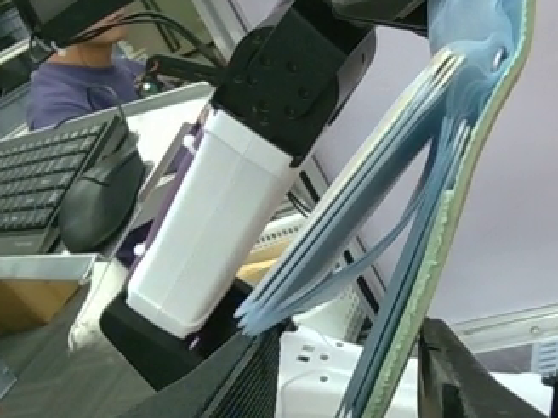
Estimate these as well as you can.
The distance between the camera and the surface at (97,143) comes out to 663 millimetres.
The distance between the camera and the surface at (177,109) comes out to 642 millimetres.
The vector from the surface at (524,335) to the surface at (465,116) has a length of 682 millimetres.
Comparing the surface at (184,355) with the surface at (524,335), the nearer to the camera is the surface at (184,355).
By my estimate, the surface at (465,116) is 131 millimetres from the camera.
From the lens, the surface at (136,401) is about 2831 millimetres away.
